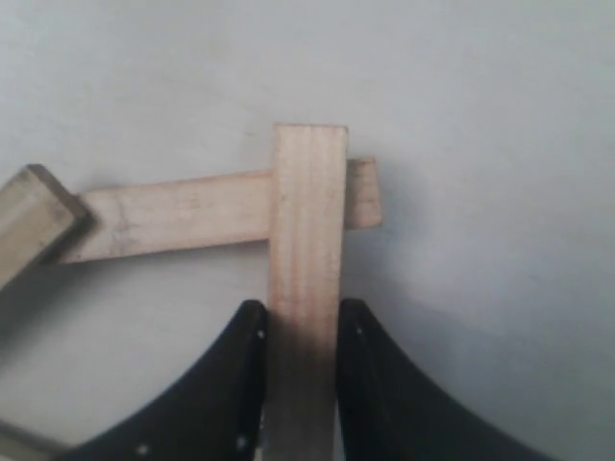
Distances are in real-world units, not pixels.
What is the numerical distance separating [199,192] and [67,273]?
57 mm

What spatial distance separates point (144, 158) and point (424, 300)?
0.316 feet

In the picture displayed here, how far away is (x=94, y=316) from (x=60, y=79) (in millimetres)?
69

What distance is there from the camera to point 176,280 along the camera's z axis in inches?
5.62

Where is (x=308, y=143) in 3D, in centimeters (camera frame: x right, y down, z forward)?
(0.1, -1.4, 9.8)

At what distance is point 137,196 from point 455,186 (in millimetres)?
94

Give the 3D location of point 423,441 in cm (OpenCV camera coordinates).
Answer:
(1.5, 3.0, 6.1)

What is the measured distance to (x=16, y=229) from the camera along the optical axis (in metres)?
0.109

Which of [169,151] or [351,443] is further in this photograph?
[169,151]

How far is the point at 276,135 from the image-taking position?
0.099 m

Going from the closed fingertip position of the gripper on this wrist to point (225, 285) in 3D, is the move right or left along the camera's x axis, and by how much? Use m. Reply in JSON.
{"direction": "left", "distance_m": 0.024}

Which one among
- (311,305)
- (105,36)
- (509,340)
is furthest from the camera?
(509,340)

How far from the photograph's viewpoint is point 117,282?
0.141m

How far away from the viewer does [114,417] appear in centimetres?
14.5

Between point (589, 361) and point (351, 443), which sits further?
point (589, 361)

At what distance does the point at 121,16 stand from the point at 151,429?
0.114 meters

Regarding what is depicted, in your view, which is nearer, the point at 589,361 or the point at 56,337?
the point at 56,337

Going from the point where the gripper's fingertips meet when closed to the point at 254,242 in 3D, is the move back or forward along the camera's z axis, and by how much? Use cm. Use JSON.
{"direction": "forward", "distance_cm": 2.4}

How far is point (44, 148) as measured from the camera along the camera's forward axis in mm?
134

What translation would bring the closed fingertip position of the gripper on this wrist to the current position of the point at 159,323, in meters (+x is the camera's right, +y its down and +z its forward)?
(-0.044, 0.002, 0.023)

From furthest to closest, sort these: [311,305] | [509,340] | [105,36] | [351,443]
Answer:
[509,340], [105,36], [311,305], [351,443]

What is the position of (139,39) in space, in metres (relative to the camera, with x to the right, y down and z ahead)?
(-0.047, -0.048, 0.134)

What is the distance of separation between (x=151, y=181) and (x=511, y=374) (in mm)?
131

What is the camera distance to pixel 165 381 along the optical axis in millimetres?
146

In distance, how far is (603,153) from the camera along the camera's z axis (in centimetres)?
15.5

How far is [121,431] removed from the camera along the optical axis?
0.198ft

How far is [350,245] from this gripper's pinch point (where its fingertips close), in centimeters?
3.7
